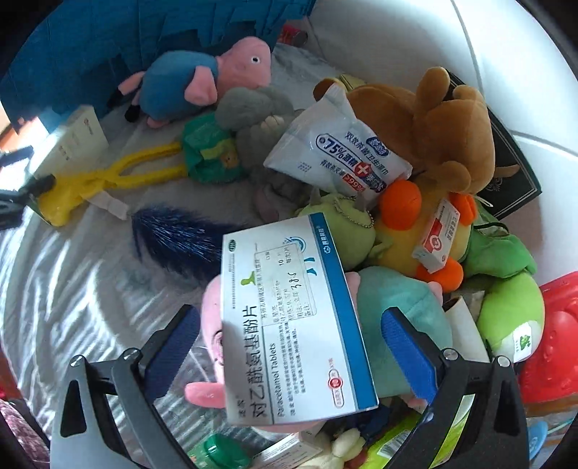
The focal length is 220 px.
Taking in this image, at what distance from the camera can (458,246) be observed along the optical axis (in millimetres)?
186

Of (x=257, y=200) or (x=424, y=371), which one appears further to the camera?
(x=257, y=200)

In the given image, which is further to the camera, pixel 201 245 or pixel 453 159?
pixel 201 245

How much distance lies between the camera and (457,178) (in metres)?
0.126

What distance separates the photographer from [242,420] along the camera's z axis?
78 mm

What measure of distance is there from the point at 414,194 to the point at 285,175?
4.37 inches

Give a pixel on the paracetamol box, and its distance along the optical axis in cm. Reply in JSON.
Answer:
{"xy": [292, 324], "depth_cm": 10.4}

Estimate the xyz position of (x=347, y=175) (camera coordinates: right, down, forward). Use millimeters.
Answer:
(44, -51, 156)

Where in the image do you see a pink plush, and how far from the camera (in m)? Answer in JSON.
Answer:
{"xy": [213, 324], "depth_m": 0.136}

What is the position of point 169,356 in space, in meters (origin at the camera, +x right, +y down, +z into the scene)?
(-0.050, 0.047, 0.075)

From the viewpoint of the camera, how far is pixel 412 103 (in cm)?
14.9

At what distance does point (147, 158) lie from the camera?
0.209 m

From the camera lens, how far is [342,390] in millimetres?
80

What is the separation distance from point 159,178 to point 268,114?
0.433 ft

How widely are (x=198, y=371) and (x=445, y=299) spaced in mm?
226

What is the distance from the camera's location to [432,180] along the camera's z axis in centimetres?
15.7

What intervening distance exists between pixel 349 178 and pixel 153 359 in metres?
0.164

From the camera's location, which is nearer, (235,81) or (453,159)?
(453,159)

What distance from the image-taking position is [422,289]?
13.3 cm
